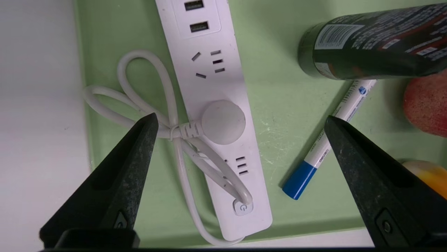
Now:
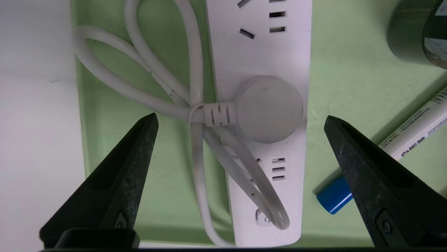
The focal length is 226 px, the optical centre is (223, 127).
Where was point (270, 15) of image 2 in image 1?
[213, 62]
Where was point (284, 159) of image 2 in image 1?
[244, 157]
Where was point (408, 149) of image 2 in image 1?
hidden
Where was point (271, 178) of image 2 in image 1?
[238, 173]
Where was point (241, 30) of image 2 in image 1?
[196, 74]
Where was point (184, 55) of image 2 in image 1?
[162, 95]
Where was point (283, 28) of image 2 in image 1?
[223, 68]
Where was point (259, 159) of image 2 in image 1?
[226, 159]
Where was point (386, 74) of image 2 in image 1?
[306, 88]
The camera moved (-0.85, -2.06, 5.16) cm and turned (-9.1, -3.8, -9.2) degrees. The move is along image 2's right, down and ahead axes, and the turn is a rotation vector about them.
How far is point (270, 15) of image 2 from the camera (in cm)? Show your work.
In image 1: (213, 62)
Lens distortion: small
With the camera's turn undone = (213, 62) rotated by (9.1, 3.8, 9.2) degrees = (242, 21)
Disparity in x = 242 − 270 = -28 px
Pixels from centre = 242 − 223 = 19 px
Depth = (focal length × move right − pixels from centre × move ahead) ÷ disparity = (226 × (-0.85) − 19 × 5.16) ÷ (-28) = (-192.1 − 98.04) ÷ (-28) = -290.14 ÷ (-28) = 10.4 cm
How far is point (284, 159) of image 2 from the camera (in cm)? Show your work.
In image 1: (244, 157)
Lens distortion: small
With the camera's turn undone = (244, 157) rotated by (9.1, 3.8, 9.2) degrees = (257, 125)
Disparity in y = 125 − 159 = -34 px
Pixels from centre = 125 − 127 = -2 px
Depth = (focal length × move down − pixels from centre × move ahead) ÷ disparity = (226 × (-2.06) − (-2) × 5.16) ÷ (-34) = (-465.56 − (-10.32)) ÷ (-34) = -455.24 ÷ (-34) = 13.4 cm
